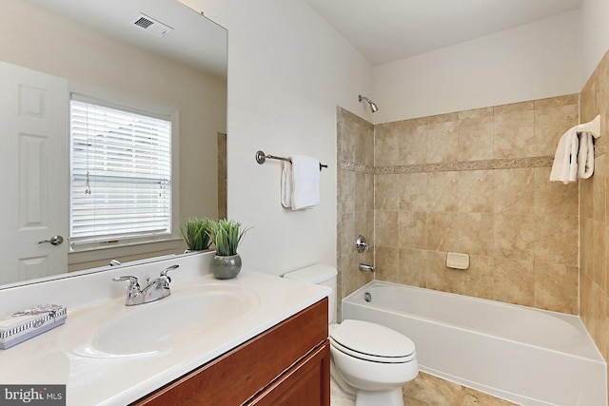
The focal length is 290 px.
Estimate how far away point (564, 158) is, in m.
1.719
